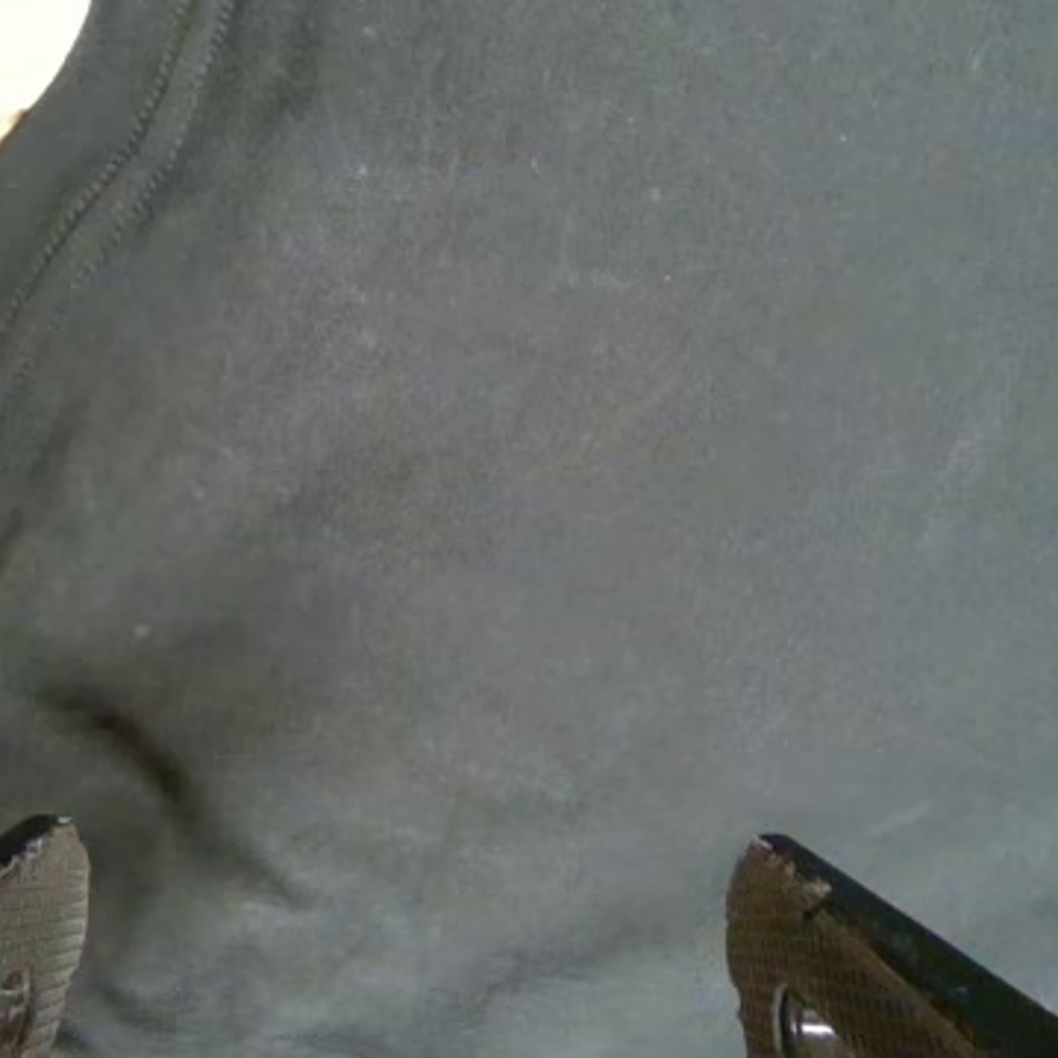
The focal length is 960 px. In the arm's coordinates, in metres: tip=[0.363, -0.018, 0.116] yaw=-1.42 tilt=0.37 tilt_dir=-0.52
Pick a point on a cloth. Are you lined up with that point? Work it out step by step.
Cloth: at (603, 424)
Going straight down, the gripper lands at: (281, 589)
Offset right in the image: about 0.075 m
Offset up in the image: about 0.036 m
Image right, in the arm's axes = (cos(yaw), sin(yaw)) = (cos(-1.42), sin(-1.42)) = (0.150, -0.989)
Image up, in the arm's axes = (-sin(yaw), cos(yaw)) = (0.989, 0.150)
Move = offset right * image right + offset up * image up = 0.075 * (0.150, -0.989) + 0.036 * (0.989, 0.150) = (0.047, -0.069) m
New position = tip + move = (0.363, -0.018) + (0.047, -0.069) = (0.410, -0.087) m
Distance to move = sqrt(0.047^2 + (-0.069)^2) = 0.083 m
Lined up (within 0.02 m)? 0.083 >= 0.02, so no
